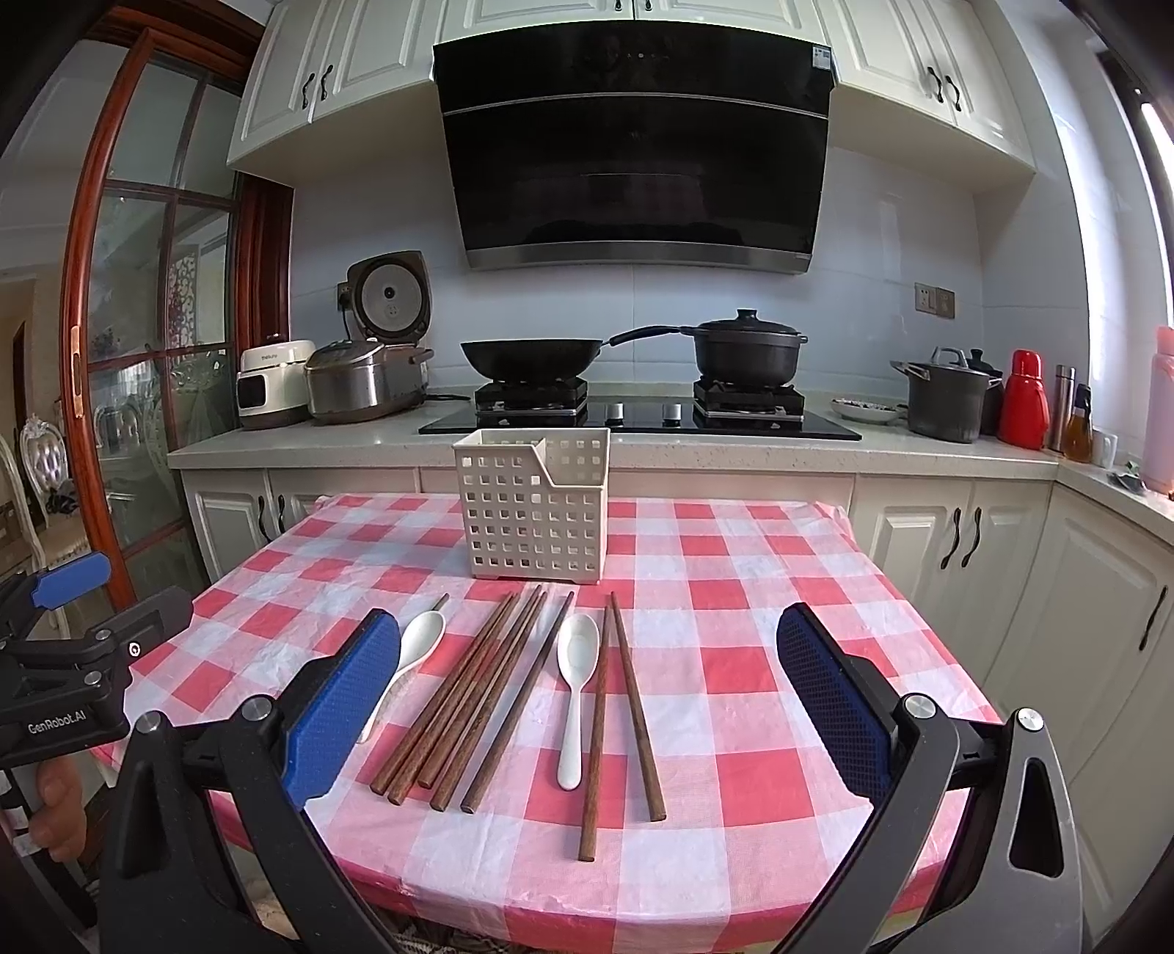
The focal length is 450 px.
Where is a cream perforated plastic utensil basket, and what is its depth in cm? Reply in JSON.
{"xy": [532, 485], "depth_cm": 43.3}
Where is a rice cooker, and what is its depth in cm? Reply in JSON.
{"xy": [271, 379], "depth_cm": 93.9}
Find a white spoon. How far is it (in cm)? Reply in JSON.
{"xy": [577, 634], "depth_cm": 35.9}
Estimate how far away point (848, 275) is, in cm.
107.2
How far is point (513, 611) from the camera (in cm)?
41.7
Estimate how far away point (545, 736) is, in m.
0.270
